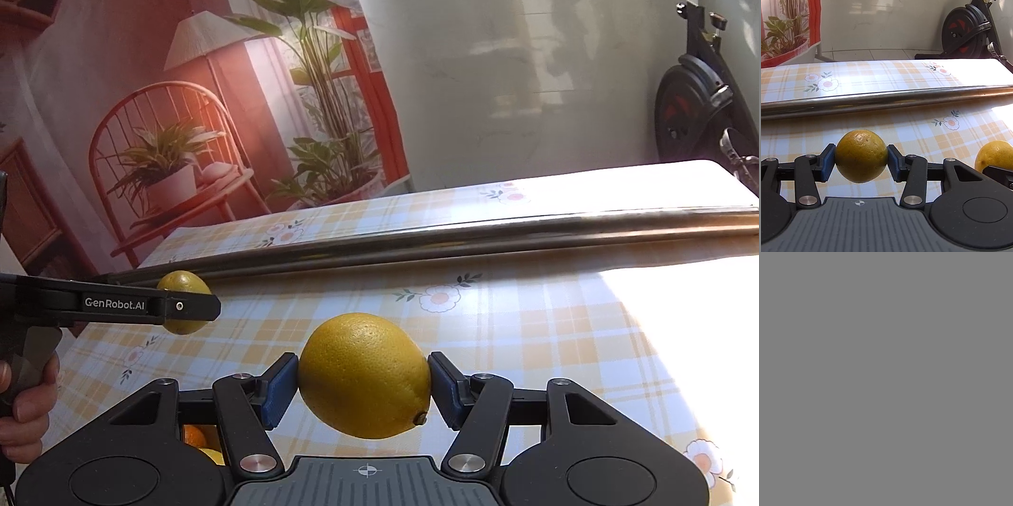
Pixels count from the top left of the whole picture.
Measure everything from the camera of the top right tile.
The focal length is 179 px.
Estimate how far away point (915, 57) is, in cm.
136.5
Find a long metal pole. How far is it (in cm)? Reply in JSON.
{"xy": [864, 101], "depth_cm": 26.3}
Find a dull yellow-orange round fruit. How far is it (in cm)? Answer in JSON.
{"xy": [861, 155], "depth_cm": 12.2}
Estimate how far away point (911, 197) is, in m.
0.063
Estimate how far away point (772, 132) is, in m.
0.237
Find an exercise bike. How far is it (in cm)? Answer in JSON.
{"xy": [973, 28], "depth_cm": 91.3}
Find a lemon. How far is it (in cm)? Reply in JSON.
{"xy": [997, 155], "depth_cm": 14.0}
